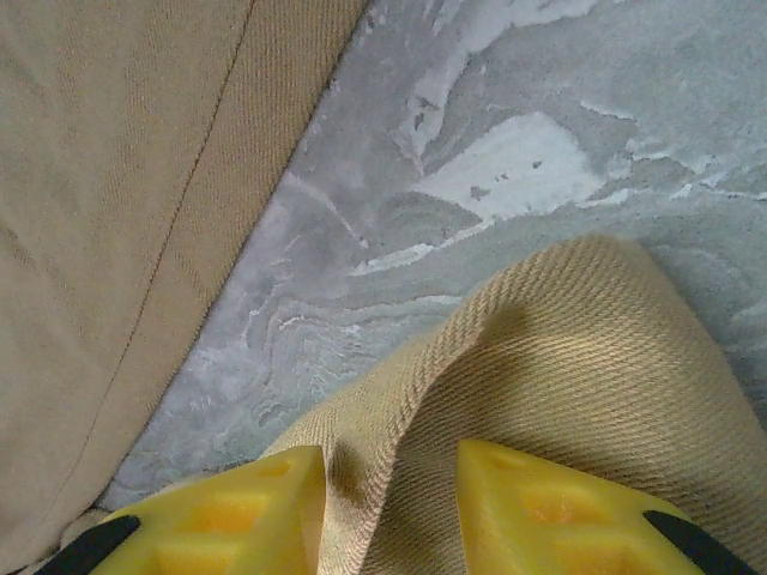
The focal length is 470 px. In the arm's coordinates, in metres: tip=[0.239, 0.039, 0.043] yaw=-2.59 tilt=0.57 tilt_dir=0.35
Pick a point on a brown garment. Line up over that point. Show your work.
Brown garment: at (156, 114)
Going straight down, the gripper lands at: (390, 465)
Offset right in the picture ≈ -0.096 m
Offset up in the picture ≈ 0.070 m
Picture right, in the arm's axes = (cos(yaw), sin(yaw)) = (cos(-2.59), sin(-2.59)) = (-0.852, -0.524)
Picture up, in the arm's axes = (-sin(yaw), cos(yaw)) = (0.524, -0.852)
Move = offset right × picture right + offset up × picture up = -0.096 × (-0.852, -0.524) + 0.070 × (0.524, -0.852) = (0.118, -0.009) m
New position = tip + move = (0.239, 0.039) + (0.118, -0.009) = (0.357, 0.030) m
Length of the move = √(0.118² + (-0.009)²) = 0.118 m
Lined up before moving (within 0.02 m)? 0.118 ≥ 0.02, so no
